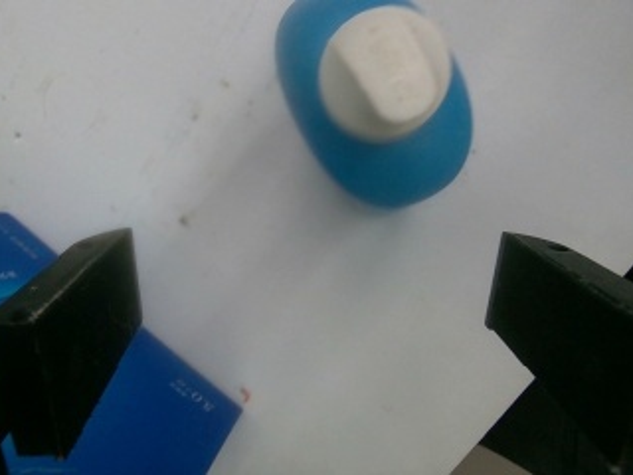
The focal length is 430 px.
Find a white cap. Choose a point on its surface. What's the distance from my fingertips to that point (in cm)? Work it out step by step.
Where the fingertips would meet: at (307, 266), depth ≈ 11.4 cm
White cap: at (386, 62), depth ≈ 10.1 cm
Forward = object depth - fingertip depth = 10.1 - 11.4 = -1.3 cm
Right of the fingertips ≈ 1.7 cm
Down from the fingertips ≈ -4.9 cm
Total distance = √(forward² + right² + down²) = √((-1.3)² + 1.7² + (-4.9)²) = 5.3 cm
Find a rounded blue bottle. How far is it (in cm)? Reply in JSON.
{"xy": [382, 119], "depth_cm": 10.4}
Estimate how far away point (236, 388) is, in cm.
32.0
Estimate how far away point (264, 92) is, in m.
0.302
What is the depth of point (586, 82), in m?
0.266
